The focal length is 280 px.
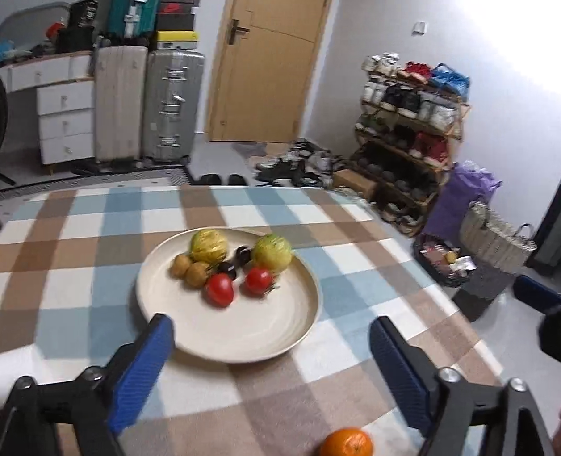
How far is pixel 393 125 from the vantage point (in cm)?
175.2

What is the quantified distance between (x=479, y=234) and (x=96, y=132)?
215.4 cm

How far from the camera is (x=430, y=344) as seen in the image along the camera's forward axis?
0.334 metres

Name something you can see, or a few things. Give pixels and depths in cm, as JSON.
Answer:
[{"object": "cream plate", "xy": [278, 332], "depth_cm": 29.5}, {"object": "checked tablecloth", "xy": [54, 256], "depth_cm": 30.0}]

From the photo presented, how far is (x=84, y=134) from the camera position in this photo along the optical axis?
1.346m

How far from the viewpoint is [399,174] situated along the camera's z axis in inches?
68.61

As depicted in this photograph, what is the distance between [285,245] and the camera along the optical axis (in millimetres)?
371

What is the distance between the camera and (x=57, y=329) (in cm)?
21.4

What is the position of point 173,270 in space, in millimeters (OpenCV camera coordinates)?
(-137, 54, 333)

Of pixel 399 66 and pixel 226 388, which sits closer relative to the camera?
pixel 226 388

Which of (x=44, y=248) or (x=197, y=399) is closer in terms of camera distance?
(x=197, y=399)

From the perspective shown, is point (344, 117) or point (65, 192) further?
point (344, 117)

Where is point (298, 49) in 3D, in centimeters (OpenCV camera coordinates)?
(17.9, -169.1, 221.4)

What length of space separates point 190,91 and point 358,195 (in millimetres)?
1277

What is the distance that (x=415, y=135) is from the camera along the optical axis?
1603 millimetres

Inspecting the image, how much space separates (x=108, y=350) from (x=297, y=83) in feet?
8.927

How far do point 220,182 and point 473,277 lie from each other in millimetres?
1529

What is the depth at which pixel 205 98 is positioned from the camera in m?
2.156
